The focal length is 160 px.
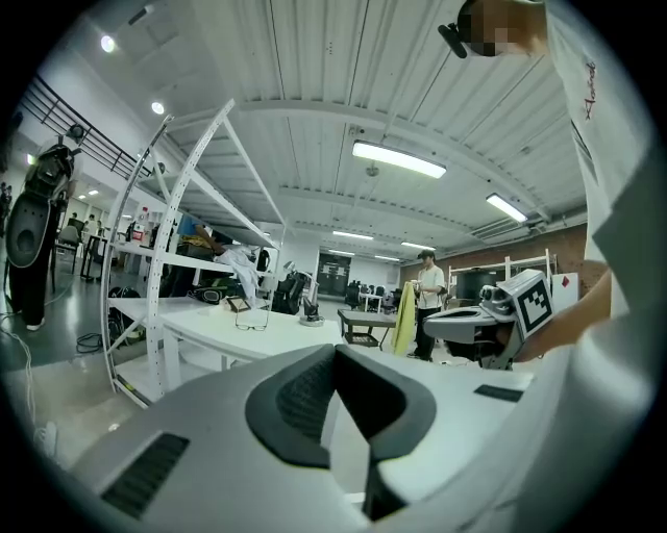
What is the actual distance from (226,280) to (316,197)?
96.90 inches

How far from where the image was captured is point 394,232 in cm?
464.2

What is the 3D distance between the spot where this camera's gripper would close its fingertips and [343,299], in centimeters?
471.0

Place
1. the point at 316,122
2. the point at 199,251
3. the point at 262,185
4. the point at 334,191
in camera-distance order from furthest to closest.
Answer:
the point at 334,191 > the point at 316,122 > the point at 262,185 > the point at 199,251

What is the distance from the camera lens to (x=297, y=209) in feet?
13.60

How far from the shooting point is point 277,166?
246.9 cm

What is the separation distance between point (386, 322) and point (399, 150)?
198.6 centimetres

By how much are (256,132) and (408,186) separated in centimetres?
264.7

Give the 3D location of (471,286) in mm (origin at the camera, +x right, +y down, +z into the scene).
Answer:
(3796, 625, 3406)

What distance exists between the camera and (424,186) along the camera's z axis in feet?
8.04

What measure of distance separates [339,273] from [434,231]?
3.09 metres

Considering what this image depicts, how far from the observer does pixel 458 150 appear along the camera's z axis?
51.66 inches

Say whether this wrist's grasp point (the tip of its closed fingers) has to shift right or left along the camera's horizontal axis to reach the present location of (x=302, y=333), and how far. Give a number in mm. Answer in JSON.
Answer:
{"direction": "left", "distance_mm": 146}

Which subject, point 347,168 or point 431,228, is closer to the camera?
point 347,168

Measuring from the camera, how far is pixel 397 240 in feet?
15.51

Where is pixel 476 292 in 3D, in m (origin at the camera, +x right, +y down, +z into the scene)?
(3.808, 0.742, 3.219)

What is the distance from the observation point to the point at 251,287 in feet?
4.69

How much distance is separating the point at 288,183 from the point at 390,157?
2200mm

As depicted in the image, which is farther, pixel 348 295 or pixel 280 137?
pixel 348 295

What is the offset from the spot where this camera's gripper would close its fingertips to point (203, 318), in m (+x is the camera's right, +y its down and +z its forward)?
(-0.608, 0.202, 0.487)

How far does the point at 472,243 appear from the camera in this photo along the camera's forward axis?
395.5cm

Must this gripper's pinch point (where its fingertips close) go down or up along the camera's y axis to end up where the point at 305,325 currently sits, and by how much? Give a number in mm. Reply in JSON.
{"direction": "down", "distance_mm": 300}

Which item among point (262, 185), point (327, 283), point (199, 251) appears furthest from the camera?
point (327, 283)

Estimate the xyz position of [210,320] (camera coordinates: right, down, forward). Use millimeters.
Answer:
(-563, 262, 599)

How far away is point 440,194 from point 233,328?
139.80 inches

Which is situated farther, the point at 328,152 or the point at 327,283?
the point at 327,283

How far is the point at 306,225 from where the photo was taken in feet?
15.18
